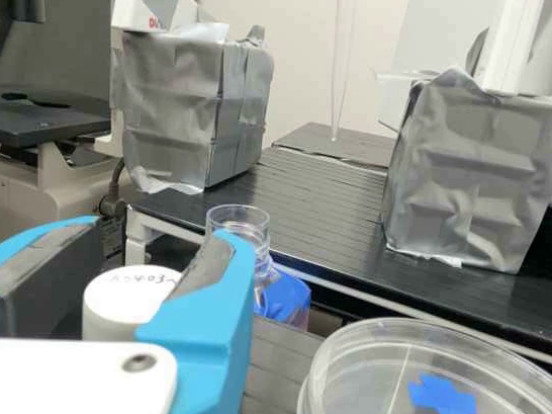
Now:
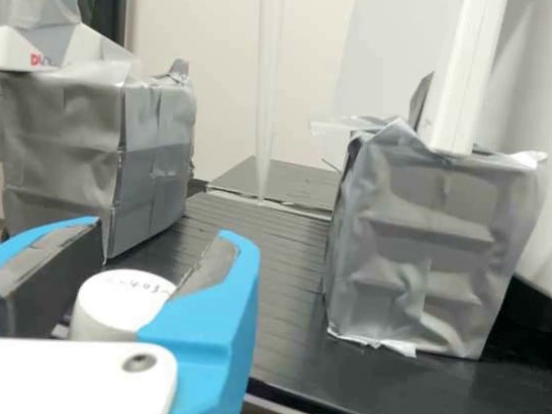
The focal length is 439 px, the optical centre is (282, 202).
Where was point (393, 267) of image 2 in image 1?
[445, 192]
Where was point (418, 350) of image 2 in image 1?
[463, 264]
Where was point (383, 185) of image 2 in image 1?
[440, 121]
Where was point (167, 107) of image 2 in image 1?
[252, 65]
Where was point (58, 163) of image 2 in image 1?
[168, 108]
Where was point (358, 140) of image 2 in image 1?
[419, 85]
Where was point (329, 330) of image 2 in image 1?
[387, 245]
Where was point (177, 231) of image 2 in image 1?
[253, 173]
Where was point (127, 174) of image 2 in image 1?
[222, 118]
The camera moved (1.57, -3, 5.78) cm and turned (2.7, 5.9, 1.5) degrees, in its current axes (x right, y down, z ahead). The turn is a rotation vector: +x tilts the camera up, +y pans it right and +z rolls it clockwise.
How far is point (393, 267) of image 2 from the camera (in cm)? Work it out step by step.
In image 1: (445, 192)
Lens distortion: small
Corrected for the turn = (445, 192) rotated by (-2.7, -5.9, -1.5) degrees = (395, 209)
Disparity in y = 209 - 267 = -58 px
Pixels from centre = 209 - 202 = 7 px
Depth = (focal length * move down - pixels from centre * move ahead) / disparity = (439 * (-3) - 7 * 5.78) / (-58) = (-1317 - 40.46) / (-58) = -1357.46 / (-58) = 23.4 cm
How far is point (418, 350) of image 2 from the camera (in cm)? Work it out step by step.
In image 1: (463, 264)
Lens distortion: small
Corrected for the turn = (463, 264) rotated by (-2.7, -5.9, -1.5) degrees = (415, 279)
Disparity in y = 279 - 350 = -71 px
Pixels from centre = 279 - 202 = 77 px
Depth = (focal length * move down - pixels from centre * move ahead) / disparity = (439 * (-3) - 77 * 5.78) / (-71) = (-1317 - 445.06) / (-71) = -1762.06 / (-71) = 24.8 cm
